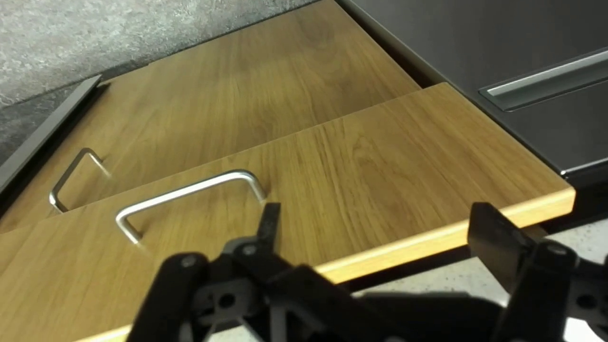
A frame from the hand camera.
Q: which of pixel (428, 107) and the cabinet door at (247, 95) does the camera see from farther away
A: cabinet door at (247, 95)
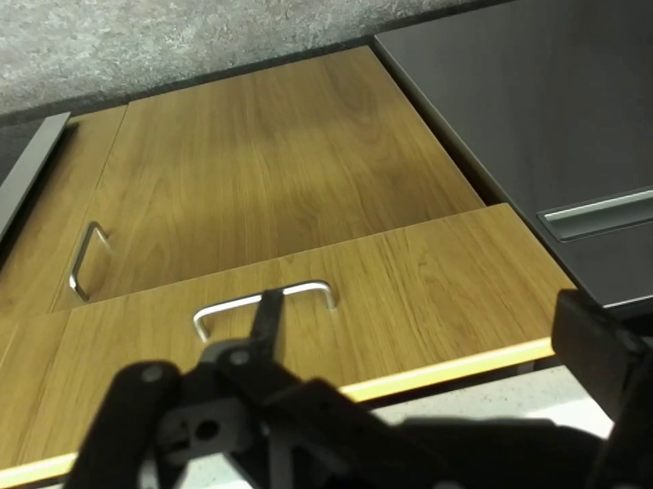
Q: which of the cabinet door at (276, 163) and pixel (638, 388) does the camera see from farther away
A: cabinet door at (276, 163)
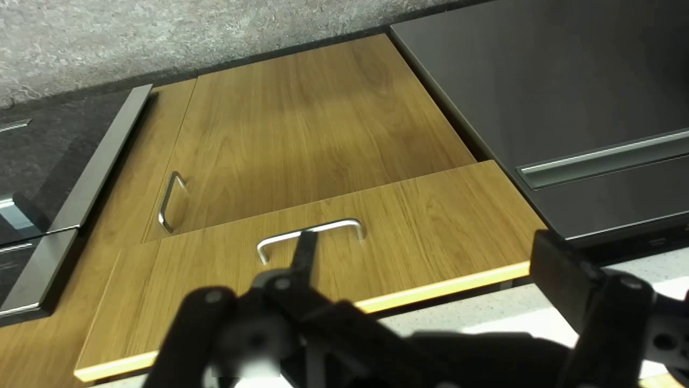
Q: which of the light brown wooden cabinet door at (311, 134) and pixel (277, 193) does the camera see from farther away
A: light brown wooden cabinet door at (311, 134)
